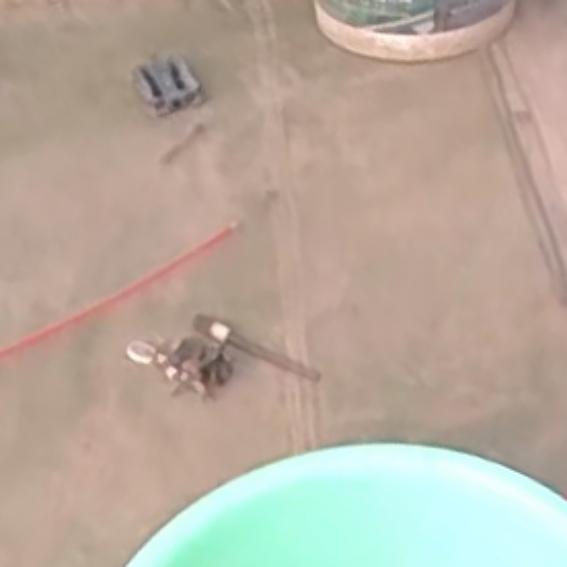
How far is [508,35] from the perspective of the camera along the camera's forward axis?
4.968 feet

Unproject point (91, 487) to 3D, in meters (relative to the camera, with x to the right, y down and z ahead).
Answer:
(-0.155, 0.166, 1.020)

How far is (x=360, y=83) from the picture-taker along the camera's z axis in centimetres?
144.3

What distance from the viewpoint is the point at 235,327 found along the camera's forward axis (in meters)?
1.147

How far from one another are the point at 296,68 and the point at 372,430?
594mm

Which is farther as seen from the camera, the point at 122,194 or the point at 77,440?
the point at 122,194

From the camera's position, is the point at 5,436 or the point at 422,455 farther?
the point at 5,436

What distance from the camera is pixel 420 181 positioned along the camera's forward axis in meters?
1.290

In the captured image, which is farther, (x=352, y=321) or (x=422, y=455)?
(x=352, y=321)

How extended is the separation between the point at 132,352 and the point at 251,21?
0.623 meters

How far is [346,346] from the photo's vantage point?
1120 millimetres

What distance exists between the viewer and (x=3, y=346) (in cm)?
115.8

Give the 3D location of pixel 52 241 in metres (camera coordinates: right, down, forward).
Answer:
(-0.237, -0.045, 1.275)

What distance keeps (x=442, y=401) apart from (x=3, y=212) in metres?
0.548

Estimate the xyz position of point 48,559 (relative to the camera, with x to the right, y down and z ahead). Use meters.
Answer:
(-0.178, 0.211, 0.966)

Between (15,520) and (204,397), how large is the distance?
0.186 meters

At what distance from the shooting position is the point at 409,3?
4.860 feet

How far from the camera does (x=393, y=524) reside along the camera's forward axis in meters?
0.854

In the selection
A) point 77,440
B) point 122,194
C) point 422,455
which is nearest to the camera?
point 422,455

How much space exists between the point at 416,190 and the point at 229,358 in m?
0.303

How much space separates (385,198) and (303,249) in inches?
4.34

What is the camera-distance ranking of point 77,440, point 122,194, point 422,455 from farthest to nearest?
point 122,194 > point 77,440 > point 422,455

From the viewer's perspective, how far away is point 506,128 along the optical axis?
4.551ft
